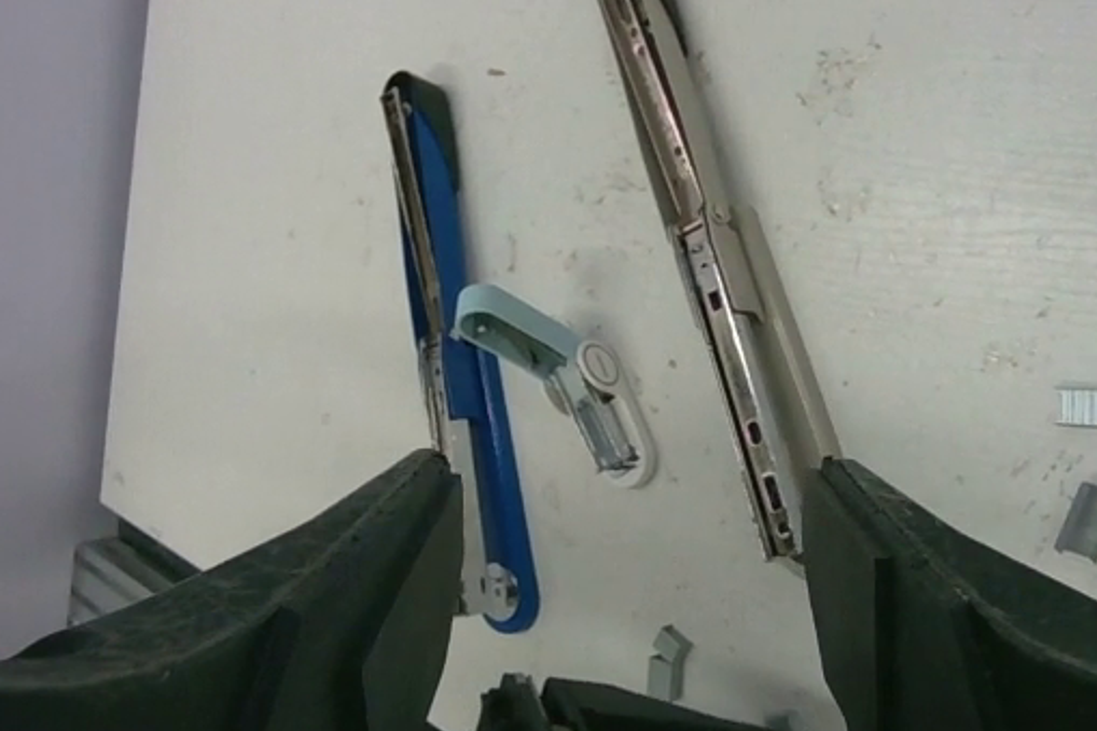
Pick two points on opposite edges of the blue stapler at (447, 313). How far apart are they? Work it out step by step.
Physical size ~ 28.7 cm
Edge pixels: (402, 73), (508, 630)
Size in the image = sqrt((508 - 402)**2 + (630 - 73)**2) = 567 px
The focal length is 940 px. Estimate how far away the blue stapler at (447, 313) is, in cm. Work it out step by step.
Depth = focal length * physical size / size in the image = 940 * 28.7 / 567 = 47.6 cm
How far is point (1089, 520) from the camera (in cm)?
30.5
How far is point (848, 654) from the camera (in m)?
0.118
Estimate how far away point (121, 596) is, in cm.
71.6
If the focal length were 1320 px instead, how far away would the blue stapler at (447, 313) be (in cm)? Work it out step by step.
Depth = focal length * physical size / size in the image = 1320 * 28.7 / 567 = 66.8 cm
